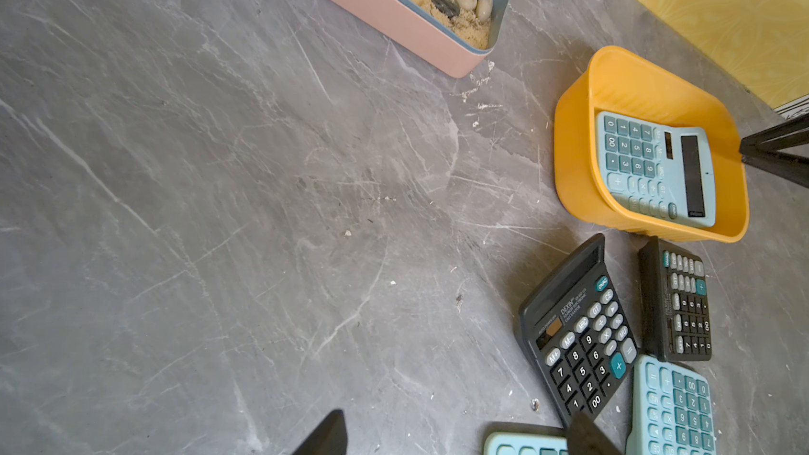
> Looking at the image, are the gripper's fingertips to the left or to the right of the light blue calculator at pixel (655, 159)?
left
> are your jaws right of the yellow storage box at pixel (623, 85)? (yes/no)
no
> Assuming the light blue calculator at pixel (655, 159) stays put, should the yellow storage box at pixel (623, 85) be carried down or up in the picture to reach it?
down
